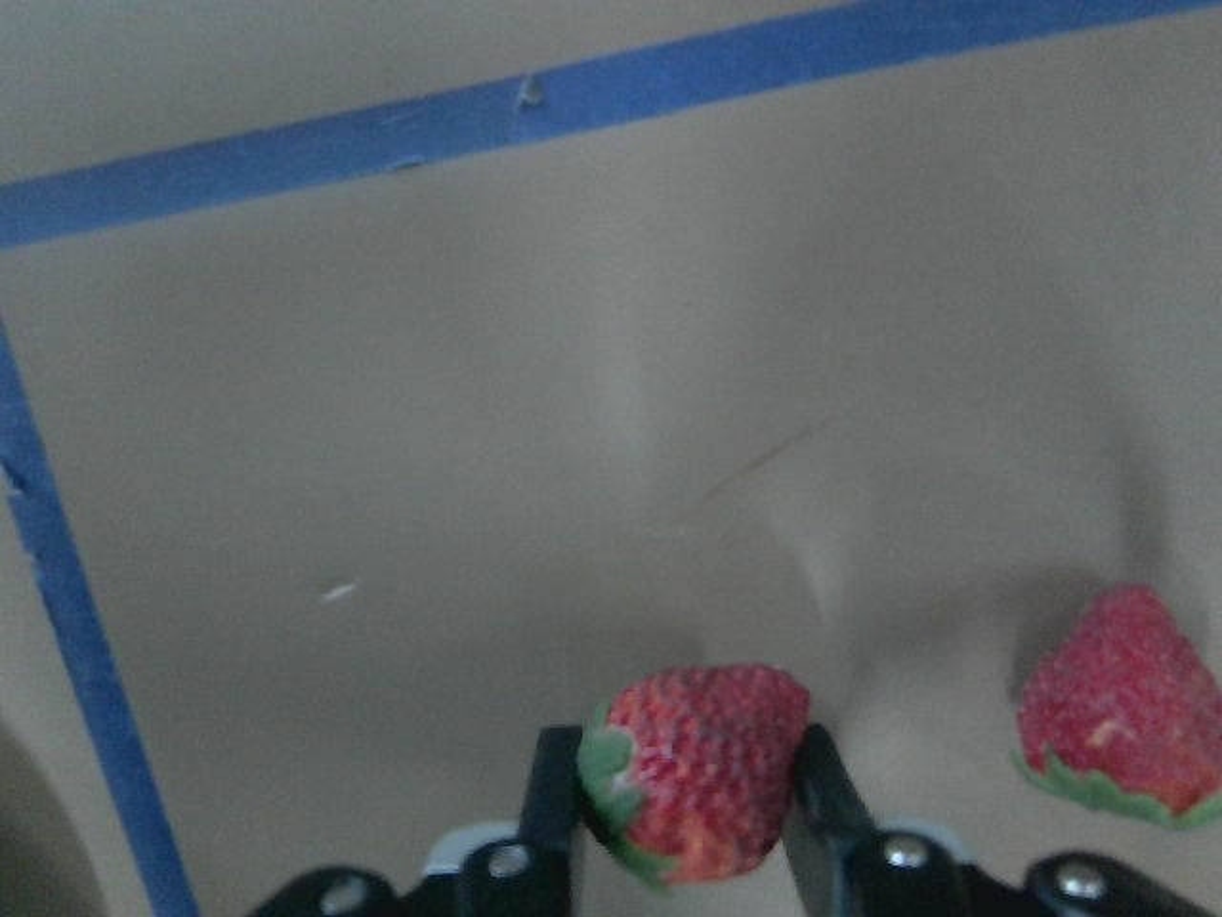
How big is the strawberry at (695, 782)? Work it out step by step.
Real size ~ 3.1 cm
Opposite edges: (691, 667), (700, 879)
Size in pixels = sqrt((700 - 691)**2 + (879 - 667)**2) = 212 px
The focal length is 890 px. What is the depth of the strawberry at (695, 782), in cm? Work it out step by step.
Depth = focal length * real size / size in pixels = 890 * 3.1 / 212 = 13.0 cm
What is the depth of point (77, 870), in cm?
17.4
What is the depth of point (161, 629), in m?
0.162
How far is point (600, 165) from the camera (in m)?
0.139
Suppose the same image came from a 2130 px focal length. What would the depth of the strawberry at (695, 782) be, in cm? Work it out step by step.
Depth = focal length * real size / size in pixels = 2130 * 3.1 / 212 = 31.1 cm
